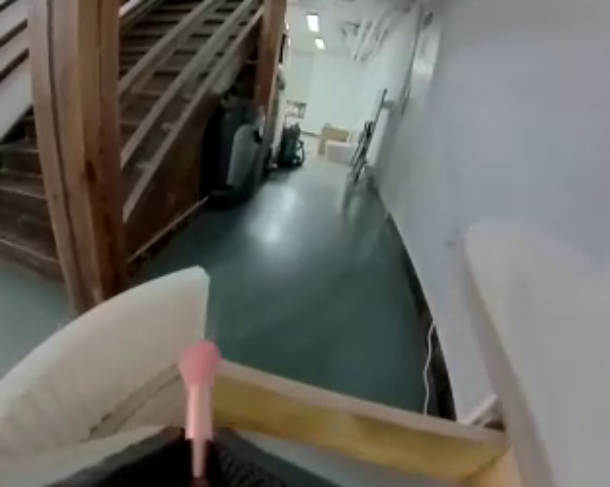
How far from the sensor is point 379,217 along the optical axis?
3146 millimetres

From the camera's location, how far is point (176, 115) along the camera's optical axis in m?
1.51

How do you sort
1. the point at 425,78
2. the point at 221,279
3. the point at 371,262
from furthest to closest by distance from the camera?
the point at 425,78 → the point at 371,262 → the point at 221,279

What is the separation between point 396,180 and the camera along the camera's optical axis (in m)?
3.10

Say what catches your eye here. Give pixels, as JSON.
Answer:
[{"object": "open drawer", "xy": [367, 423]}, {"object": "wooden staircase", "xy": [158, 41]}]

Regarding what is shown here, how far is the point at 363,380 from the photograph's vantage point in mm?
1237

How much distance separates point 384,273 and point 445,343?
85.6 centimetres

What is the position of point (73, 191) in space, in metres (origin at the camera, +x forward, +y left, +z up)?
(0.621, 0.606, 0.163)

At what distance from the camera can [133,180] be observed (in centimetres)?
119.6

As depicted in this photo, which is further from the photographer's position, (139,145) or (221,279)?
(221,279)

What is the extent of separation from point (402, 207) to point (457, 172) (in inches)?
35.70

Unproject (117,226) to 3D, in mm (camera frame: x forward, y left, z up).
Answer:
(790, 575, 67)

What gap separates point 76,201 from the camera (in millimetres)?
634

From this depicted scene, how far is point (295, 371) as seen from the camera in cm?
117.3

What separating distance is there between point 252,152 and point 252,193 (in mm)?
456

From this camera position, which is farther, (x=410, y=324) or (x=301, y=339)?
(x=410, y=324)

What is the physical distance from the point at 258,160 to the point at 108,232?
203.3 cm

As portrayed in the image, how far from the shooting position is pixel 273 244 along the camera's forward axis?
204.6 centimetres
